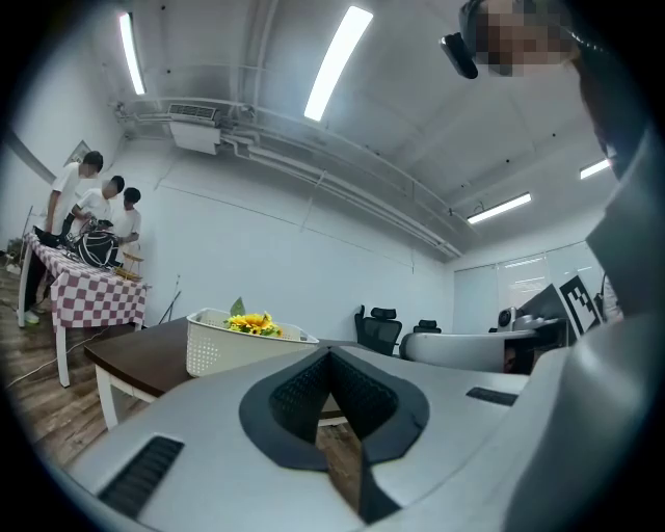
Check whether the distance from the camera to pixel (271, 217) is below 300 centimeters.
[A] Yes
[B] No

[A]

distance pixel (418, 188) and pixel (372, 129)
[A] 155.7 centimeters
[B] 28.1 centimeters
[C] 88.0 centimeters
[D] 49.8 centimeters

[A]

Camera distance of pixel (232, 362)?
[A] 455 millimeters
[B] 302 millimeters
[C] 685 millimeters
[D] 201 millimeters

[B]

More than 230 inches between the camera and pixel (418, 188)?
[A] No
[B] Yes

[A]

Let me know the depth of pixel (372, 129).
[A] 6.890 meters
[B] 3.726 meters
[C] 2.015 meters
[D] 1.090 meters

[C]

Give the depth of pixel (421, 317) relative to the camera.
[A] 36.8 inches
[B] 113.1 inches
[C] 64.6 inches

[B]

